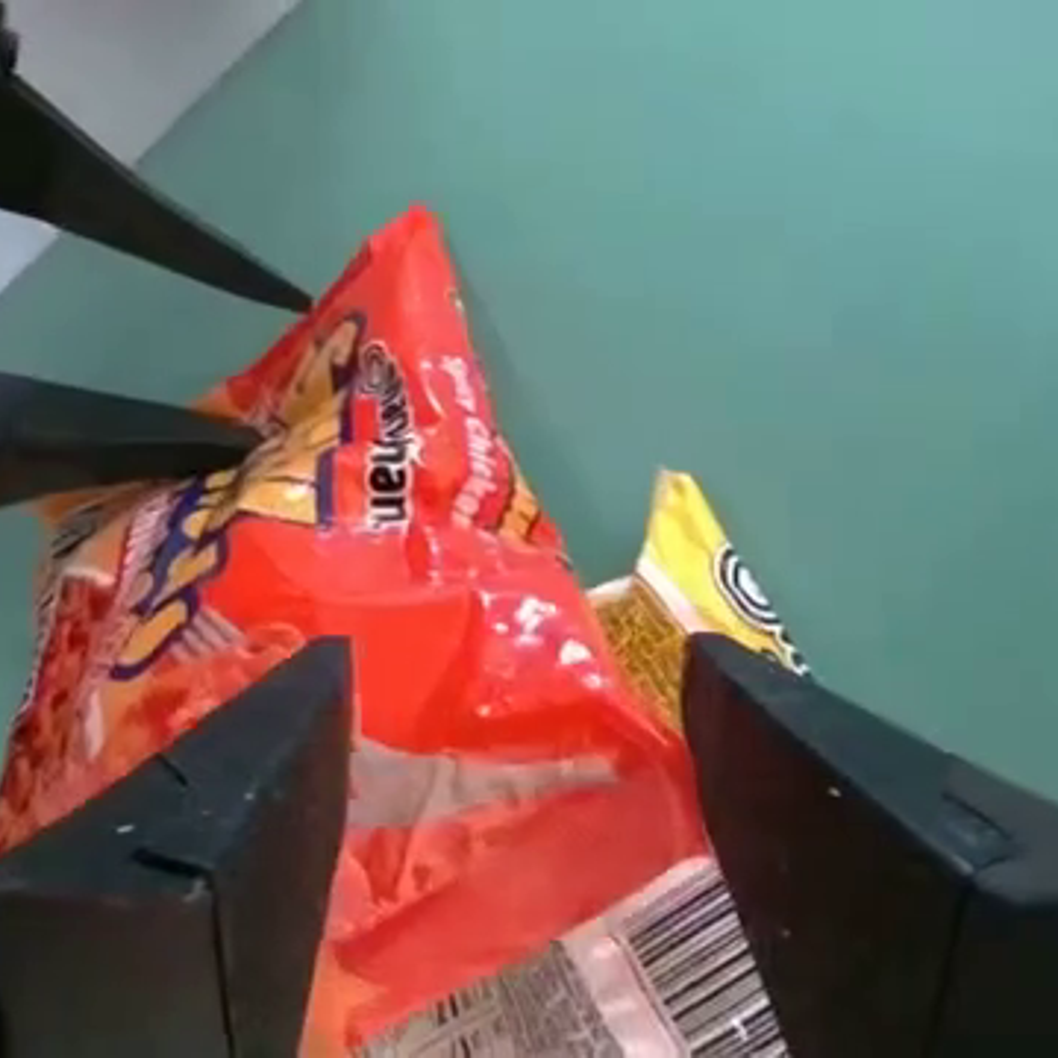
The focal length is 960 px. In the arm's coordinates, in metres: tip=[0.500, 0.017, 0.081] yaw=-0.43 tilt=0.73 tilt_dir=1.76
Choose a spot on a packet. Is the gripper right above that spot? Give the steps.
Packet: pixel (374, 539)
Where the gripper would land: (604, 701)
Gap right in the picture ~ -0.037 m
Gap up in the picture ~ 0.025 m
Picture right, in the arm's axes = (cos(yaw), sin(yaw)) = (cos(-0.43), sin(-0.43)) = (0.909, -0.417)
Picture up, in the arm's axes = (-sin(yaw), cos(yaw)) = (0.417, 0.909)
Move = gap right * picture right + gap up * picture up = -0.037 * (0.909, -0.417) + 0.025 * (0.417, 0.909) = (-0.023, 0.038) m
New position = tip + move = (0.500, 0.017) + (-0.023, 0.038) = (0.477, 0.055) m
Length of the move = sqrt((-0.023)**2 + 0.038**2) = 0.044 m
Lined up (within 0.02 m)? 0.044 >= 0.02, so no
